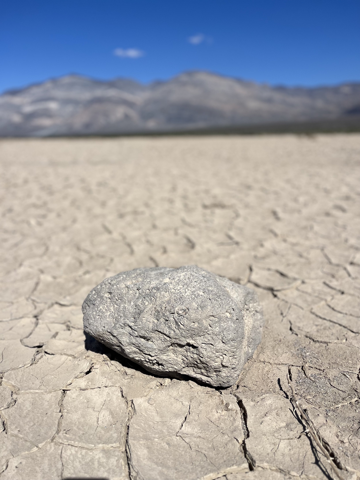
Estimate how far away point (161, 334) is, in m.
0.41
